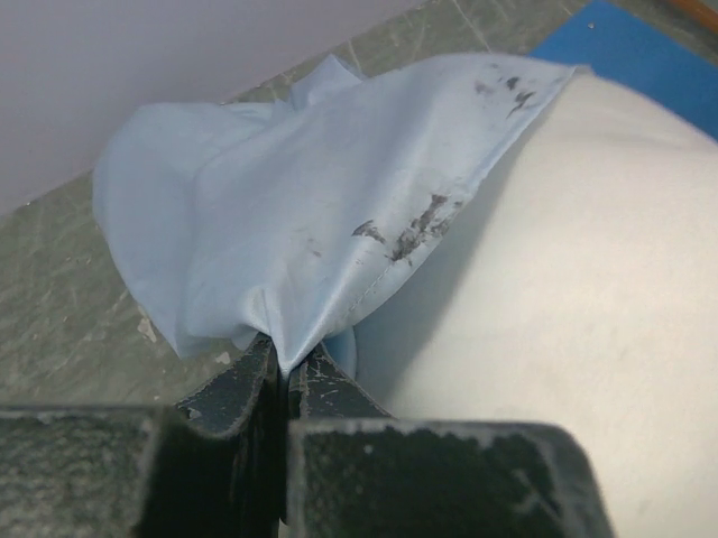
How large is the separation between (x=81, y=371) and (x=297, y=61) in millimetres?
407

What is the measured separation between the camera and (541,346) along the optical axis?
0.512 ft

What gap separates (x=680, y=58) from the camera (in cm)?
53.3

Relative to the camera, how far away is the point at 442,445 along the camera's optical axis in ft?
0.11

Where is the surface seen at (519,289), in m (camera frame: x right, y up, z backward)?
(0.051, -0.007, -0.161)

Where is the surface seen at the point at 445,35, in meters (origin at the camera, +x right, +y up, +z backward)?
(0.101, 0.275, -0.580)

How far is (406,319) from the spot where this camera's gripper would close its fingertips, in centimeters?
3.9

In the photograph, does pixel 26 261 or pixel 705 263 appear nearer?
pixel 705 263

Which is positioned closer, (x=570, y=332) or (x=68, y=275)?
(x=570, y=332)

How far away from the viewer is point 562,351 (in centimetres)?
15.5

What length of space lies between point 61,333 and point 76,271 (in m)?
0.06

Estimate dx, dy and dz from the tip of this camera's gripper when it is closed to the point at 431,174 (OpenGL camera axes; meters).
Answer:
(0.042, 0.047, -0.001)

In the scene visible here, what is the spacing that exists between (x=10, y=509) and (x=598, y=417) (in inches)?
5.98

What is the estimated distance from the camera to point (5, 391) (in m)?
0.39

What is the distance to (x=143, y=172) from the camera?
1.355 ft

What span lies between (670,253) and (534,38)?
0.50m

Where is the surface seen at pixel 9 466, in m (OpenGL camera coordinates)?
(-0.023, -0.013, -0.030)

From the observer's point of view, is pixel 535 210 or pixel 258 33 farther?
pixel 258 33

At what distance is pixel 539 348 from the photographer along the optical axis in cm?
15.6

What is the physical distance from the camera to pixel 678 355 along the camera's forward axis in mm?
151

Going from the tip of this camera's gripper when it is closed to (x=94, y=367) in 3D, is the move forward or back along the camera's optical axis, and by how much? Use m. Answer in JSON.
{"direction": "forward", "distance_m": 0.252}

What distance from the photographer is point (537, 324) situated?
0.16m

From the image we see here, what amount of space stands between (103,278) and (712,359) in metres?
0.45

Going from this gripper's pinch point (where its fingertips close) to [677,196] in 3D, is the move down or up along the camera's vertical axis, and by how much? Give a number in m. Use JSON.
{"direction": "up", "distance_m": 0.042}

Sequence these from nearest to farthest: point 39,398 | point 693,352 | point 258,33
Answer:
point 693,352, point 39,398, point 258,33

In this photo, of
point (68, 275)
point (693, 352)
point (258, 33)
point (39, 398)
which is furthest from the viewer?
point (258, 33)

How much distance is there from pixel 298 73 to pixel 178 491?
0.58m
